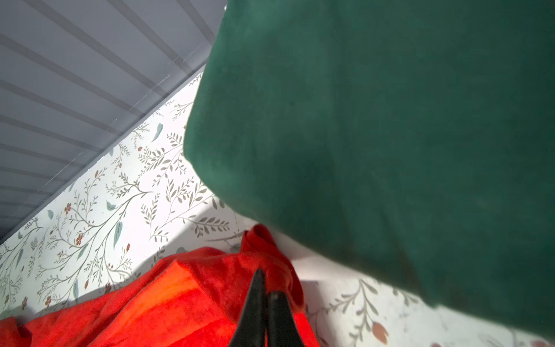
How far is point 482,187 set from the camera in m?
0.062

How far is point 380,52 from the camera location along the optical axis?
88 millimetres

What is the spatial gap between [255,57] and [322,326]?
17.0 centimetres

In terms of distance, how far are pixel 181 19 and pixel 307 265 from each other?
0.295 m

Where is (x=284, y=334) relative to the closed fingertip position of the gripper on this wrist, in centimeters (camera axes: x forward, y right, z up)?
(-3.5, 0.6, 0.3)

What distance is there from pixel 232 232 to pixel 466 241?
0.157 m

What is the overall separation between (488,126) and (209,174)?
112mm

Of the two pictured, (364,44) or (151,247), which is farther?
(151,247)

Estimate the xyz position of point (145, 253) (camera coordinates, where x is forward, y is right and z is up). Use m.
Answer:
(0.222, -0.140, -0.090)

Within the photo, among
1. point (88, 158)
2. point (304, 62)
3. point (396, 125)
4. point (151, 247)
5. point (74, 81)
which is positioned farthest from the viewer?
point (88, 158)

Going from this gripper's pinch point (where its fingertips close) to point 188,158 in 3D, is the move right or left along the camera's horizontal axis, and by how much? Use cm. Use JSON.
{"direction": "left", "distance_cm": 4.3}

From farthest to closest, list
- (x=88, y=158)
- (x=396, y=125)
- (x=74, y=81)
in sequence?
(x=88, y=158) → (x=74, y=81) → (x=396, y=125)

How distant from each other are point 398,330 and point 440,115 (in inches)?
4.69

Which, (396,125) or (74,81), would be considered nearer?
(396,125)

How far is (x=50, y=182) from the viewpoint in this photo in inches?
14.90

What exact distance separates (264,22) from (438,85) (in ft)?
0.333

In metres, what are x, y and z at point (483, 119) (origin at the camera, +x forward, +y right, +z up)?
(0.067, 0.074, 0.016)

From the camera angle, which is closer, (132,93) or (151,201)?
(151,201)

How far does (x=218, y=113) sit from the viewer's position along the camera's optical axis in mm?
109

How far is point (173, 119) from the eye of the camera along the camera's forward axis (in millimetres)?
263

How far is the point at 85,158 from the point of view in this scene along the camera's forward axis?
36.2cm

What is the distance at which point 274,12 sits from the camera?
0.123m

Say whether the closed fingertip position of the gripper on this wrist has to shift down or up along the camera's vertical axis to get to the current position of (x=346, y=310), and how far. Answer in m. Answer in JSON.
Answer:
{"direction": "down", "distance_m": 0.038}

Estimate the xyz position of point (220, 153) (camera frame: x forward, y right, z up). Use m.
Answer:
(0.099, -0.024, 0.007)

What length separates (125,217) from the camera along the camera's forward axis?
0.833ft

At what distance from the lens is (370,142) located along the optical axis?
0.252 ft

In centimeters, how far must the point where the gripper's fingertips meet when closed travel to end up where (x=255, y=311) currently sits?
2.6
